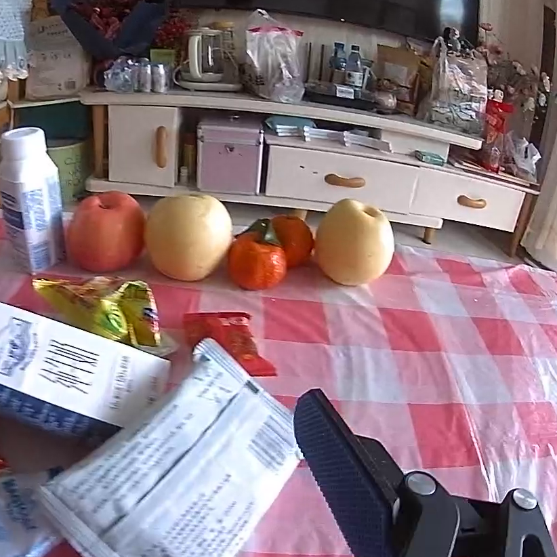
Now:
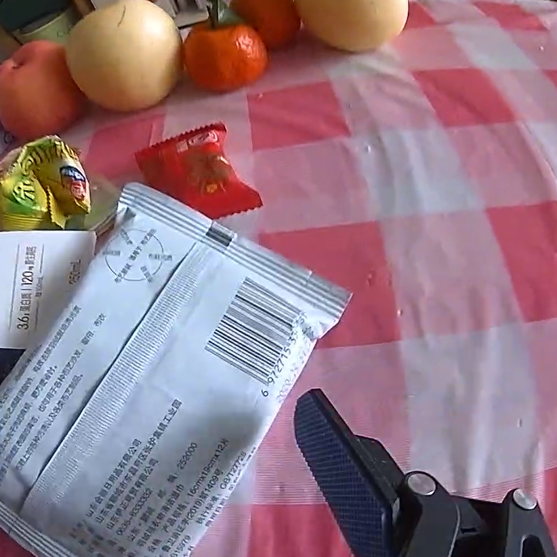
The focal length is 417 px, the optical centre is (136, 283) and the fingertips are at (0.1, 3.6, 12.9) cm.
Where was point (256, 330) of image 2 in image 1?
[273, 444]
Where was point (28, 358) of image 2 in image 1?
[137, 429]
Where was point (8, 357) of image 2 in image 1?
[99, 427]
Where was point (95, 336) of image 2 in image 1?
[185, 426]
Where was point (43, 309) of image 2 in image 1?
[130, 401]
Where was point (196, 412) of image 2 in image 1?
[239, 482]
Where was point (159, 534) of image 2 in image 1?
out of view
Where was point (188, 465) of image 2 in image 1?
[229, 514]
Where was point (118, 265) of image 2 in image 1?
[201, 387]
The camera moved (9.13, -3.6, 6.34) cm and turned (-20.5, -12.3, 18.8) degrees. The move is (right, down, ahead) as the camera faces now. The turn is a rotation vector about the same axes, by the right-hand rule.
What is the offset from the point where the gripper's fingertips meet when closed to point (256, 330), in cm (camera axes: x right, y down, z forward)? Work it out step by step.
In image 1: (273, 444)
Lens distortion: too large to triangulate
Depth by eye ≈ 13.3 cm
Right of the camera ≈ 4.0 cm
Down from the camera ≈ 1.5 cm
Offset = (right, down, depth) − fingertips = (4.0, 1.5, 13.3) − (0.1, 3.6, 12.9) = (3.9, -2.1, 0.4) cm
If I closed now, would that point be between the fingertips? no
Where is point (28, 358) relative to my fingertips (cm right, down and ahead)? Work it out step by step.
In image 1: (137, 429)
Lens distortion: small
With the camera's turn undone = (137, 429) rotated by (20.5, 12.3, -18.8) degrees = (247, 256)
Parallax in x = 247 − 28 = 219 px
Pixels from centre = 247 − 136 = 111 px
Depth = (focal length × move right − pixels from centre × move ahead) / parallax = (417 × 9.13 − 111 × 6.34) / 219 = (3807.21 − 703.74) / 219 = 3103.47 / 219 = 14.2 cm
Right of the camera = (x − centre x) × depth / focal length = (28 − 136) × 14.2 / 417 = -3.7 cm
Down from the camera = (y − centre y) × depth / focal length = (358 − 283) × 14.2 / 417 = 2.6 cm
Offset = (right, down, depth) − fingertips = (-3.7, 2.6, 14.2) − (0.1, 3.6, 12.9) = (-3.8, -1.0, 1.3) cm
If I closed now, would that point be between the fingertips? no
